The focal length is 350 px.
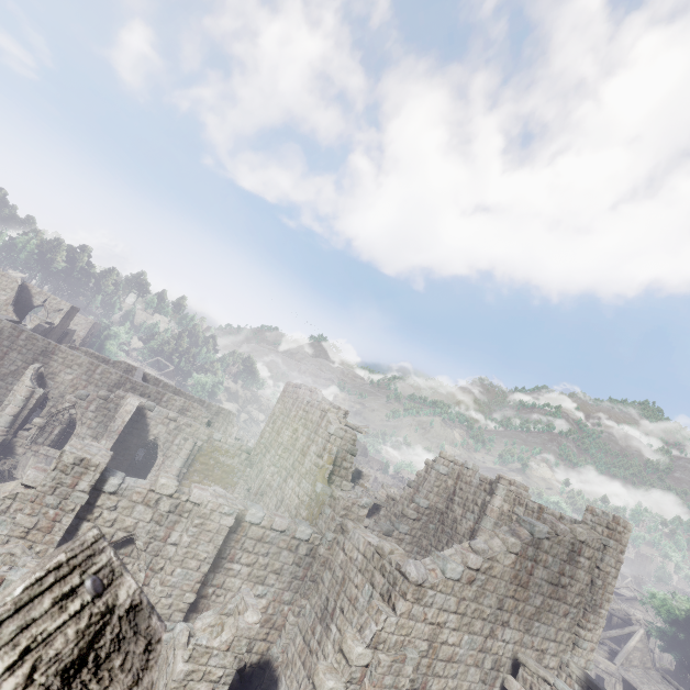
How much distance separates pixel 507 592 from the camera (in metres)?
12.3

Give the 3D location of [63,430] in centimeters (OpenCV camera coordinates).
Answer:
(-2035, 631, 2538)

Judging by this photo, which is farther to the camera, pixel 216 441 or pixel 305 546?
pixel 216 441

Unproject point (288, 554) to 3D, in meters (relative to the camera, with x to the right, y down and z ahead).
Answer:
(-2.26, 8.45, 13.96)

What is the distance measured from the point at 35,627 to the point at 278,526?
14.9 meters

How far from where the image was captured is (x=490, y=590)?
471 inches

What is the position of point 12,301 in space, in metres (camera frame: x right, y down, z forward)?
(-32.58, -4.04, 34.63)

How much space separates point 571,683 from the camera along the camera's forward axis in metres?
13.0

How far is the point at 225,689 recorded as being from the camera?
7.83m

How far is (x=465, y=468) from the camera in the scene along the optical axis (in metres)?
22.6

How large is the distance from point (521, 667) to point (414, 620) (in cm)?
491

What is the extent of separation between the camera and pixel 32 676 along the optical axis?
1.84ft

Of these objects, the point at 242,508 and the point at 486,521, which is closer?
the point at 242,508

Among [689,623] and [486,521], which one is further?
[689,623]

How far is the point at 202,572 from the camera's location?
12.2 metres

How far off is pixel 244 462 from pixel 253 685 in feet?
49.3

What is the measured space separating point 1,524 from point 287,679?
10.8m

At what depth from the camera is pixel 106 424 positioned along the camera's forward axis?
2328cm

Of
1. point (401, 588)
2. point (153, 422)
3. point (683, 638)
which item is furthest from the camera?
point (683, 638)

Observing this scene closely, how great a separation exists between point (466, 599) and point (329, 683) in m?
5.00

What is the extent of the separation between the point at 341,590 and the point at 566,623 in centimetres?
916

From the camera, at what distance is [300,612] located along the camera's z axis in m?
13.8

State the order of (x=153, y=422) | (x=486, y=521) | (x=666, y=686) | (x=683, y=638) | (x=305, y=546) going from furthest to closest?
1. (x=683, y=638)
2. (x=666, y=686)
3. (x=153, y=422)
4. (x=486, y=521)
5. (x=305, y=546)
